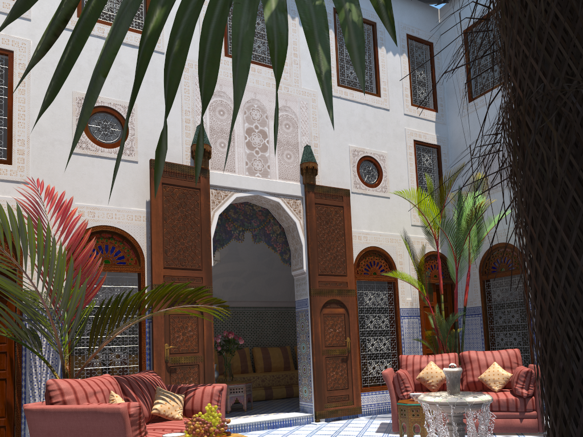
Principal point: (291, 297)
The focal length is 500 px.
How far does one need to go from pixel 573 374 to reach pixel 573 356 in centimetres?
2

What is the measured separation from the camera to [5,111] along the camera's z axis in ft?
20.1

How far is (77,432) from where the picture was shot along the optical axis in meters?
2.58

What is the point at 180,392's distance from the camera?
11.9ft

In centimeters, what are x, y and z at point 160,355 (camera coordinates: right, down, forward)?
(-114, 51, 433)

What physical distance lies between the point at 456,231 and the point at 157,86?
127 inches

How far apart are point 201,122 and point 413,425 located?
3106 millimetres

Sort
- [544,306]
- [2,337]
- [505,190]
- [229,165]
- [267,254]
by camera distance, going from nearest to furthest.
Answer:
[544,306] → [2,337] → [229,165] → [505,190] → [267,254]

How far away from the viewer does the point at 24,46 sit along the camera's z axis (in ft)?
13.6

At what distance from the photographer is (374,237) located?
5785 millimetres

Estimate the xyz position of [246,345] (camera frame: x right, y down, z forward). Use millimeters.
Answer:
(-660, 707, 7367)

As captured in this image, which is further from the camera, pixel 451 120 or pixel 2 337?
pixel 451 120

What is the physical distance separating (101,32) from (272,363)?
179 inches

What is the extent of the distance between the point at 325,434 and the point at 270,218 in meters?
2.37

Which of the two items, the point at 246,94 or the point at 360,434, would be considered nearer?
the point at 360,434

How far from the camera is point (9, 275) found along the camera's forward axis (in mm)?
2899

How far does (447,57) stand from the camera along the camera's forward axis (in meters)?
6.63

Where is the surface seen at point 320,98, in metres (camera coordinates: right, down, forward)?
(0.33, -2.24, 5.62)

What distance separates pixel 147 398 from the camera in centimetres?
339

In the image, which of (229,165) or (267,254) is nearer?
(229,165)

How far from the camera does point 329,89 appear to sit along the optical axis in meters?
1.55

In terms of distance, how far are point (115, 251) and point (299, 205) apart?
6.45ft

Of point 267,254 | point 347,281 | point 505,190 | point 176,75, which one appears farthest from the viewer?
point 267,254
